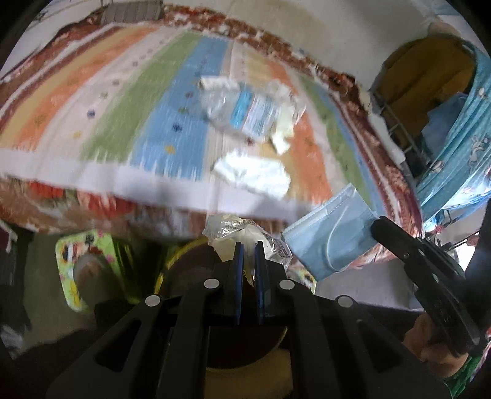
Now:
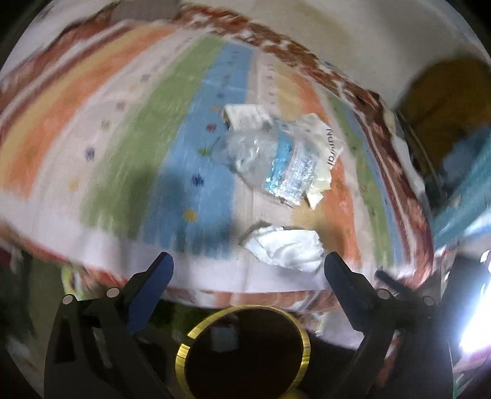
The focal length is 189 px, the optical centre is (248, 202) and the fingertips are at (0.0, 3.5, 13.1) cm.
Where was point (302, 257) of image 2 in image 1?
[269, 181]
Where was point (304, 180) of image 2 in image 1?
[265, 121]
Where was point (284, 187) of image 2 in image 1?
[248, 126]
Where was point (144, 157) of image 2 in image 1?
[134, 114]
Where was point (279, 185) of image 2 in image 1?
[243, 124]
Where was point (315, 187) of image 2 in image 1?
[278, 130]
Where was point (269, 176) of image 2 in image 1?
[233, 114]
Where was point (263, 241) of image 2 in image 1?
[230, 163]
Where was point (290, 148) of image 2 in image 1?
[250, 96]
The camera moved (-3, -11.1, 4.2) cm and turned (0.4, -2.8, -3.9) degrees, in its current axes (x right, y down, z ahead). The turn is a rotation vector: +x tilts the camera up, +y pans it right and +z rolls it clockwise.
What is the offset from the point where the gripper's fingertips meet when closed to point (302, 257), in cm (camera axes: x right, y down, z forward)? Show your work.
Match in image 1: (269, 181)
Lens distortion: small
Without the rotation = (269, 181) rotated by (-0.4, 2.8, 3.9) degrees = (280, 184)
Shift in y = 184 - 257 = -73 px
Pixels from centre = 184 - 202 = -18 px
Depth = (focal length * move down - pixels from centre * move ahead) / shift = (189 * (-11.1) - (-18) * 4.2) / (-73) = (-2097.9 - (-75.6)) / (-73) = -2022.3 / (-73) = 27.7 cm
Right of the camera ≈ 8.5 cm
Down from the camera ≈ 8.5 cm
From the fingertips = (right, down, depth) - fingertips = (8.5, 8.5, 27.7) - (0.0, 3.5, 13.1) = (8.5, 5.0, 14.6) cm
Would the fingertips close on that exact spot? no
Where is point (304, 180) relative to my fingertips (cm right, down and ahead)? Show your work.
Match in image 1: (265, 121)
Lens distortion: too large to triangulate
Estimated depth ≈ 29.3 cm
Right of the camera ≈ 9.0 cm
Down from the camera ≈ -3.7 cm
From the fingertips = (right, down, depth) - fingertips = (9.0, -3.7, 29.3) - (0.0, 3.5, 13.1) = (9.0, -7.2, 16.2) cm
Would the fingertips close on that exact spot? no
